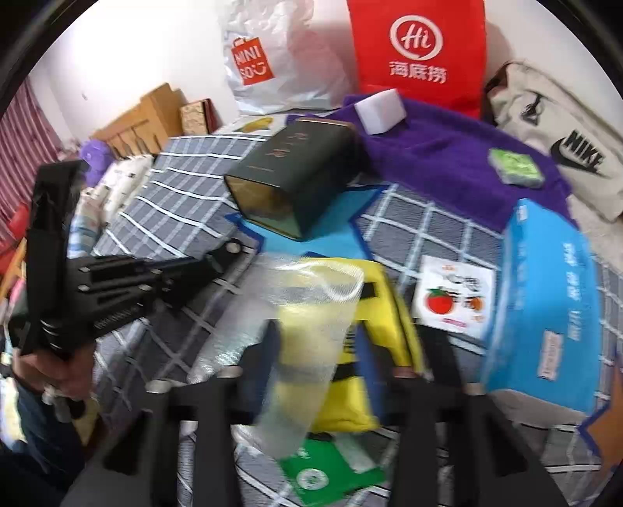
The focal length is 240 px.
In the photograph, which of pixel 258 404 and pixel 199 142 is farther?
pixel 199 142

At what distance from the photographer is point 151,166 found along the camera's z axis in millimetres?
906

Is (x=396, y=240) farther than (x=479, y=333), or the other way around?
(x=396, y=240)

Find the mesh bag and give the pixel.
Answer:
(312, 332)

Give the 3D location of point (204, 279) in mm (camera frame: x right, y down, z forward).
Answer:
(-98, 13, 193)

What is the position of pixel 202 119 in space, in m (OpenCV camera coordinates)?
(-0.395, -0.505, 0.649)

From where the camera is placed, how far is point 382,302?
135mm

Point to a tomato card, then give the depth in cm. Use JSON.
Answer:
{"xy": [451, 293], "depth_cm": 15.7}

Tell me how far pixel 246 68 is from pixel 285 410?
0.49 metres

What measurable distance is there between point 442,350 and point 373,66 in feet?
1.45

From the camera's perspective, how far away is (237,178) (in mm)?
183

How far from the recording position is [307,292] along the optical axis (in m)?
0.14

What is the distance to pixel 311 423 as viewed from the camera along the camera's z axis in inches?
3.73

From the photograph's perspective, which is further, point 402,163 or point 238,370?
point 402,163

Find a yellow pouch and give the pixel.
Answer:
[373,338]

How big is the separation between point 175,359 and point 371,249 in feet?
0.60

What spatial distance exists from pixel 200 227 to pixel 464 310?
25.9cm

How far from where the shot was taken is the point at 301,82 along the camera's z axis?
0.33 m

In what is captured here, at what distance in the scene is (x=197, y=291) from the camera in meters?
0.19

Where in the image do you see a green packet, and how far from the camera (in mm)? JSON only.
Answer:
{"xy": [331, 468], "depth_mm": 104}

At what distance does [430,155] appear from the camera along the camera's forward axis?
25.5cm
